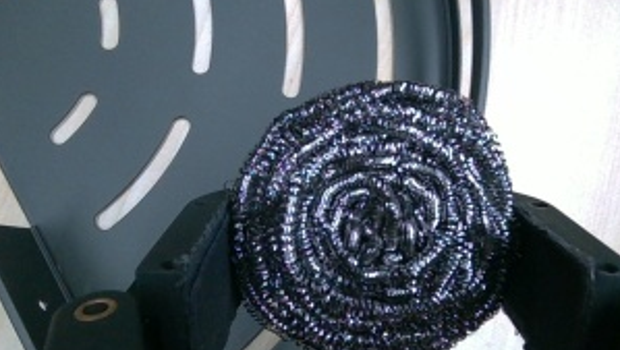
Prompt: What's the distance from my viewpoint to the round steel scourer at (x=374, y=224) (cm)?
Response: 6.8 cm.

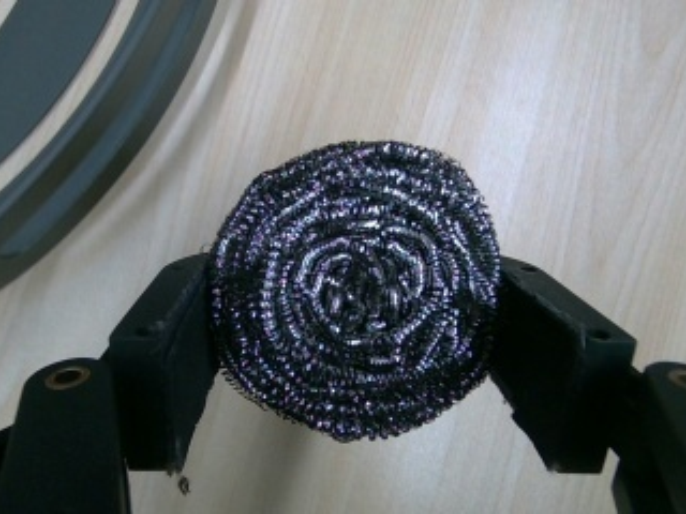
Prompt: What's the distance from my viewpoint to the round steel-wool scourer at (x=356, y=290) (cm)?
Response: 7.0 cm.

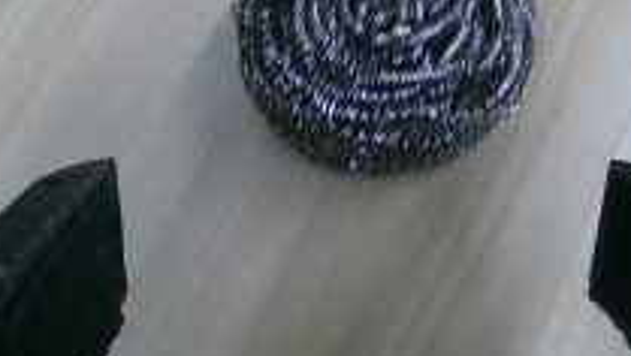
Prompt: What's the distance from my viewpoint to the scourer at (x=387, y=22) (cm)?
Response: 11.6 cm.

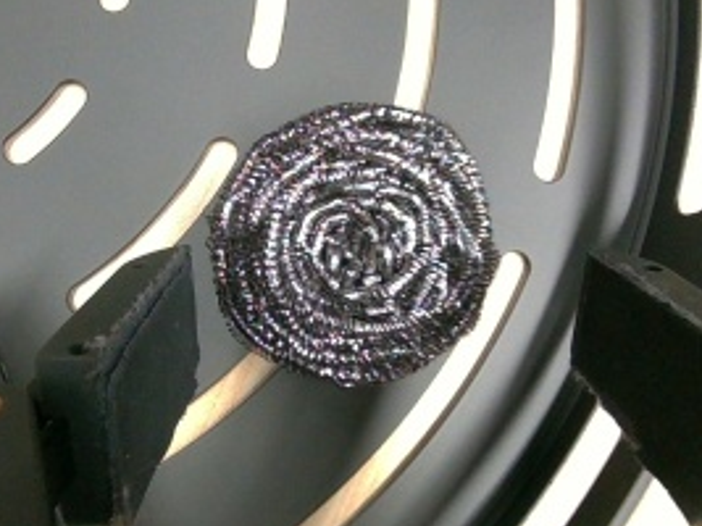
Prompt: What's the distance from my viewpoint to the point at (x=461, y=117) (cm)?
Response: 15.1 cm.

